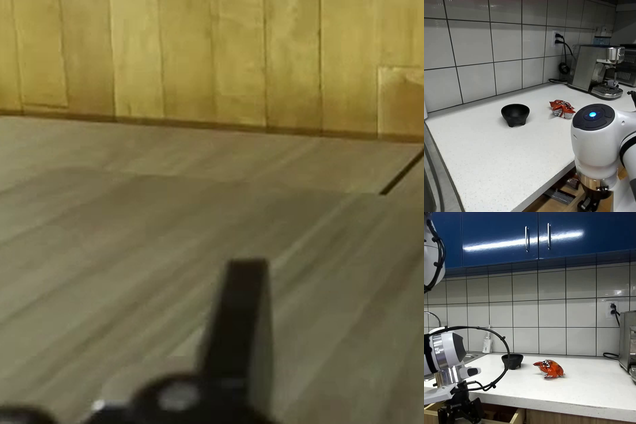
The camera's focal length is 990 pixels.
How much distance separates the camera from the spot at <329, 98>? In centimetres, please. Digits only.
96.5
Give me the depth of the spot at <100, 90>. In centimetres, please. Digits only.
107.5
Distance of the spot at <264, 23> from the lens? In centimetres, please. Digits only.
97.3
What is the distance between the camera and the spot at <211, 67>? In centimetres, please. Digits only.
101.2
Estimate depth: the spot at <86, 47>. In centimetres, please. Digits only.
106.9
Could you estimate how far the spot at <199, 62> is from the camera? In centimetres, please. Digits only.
101.6
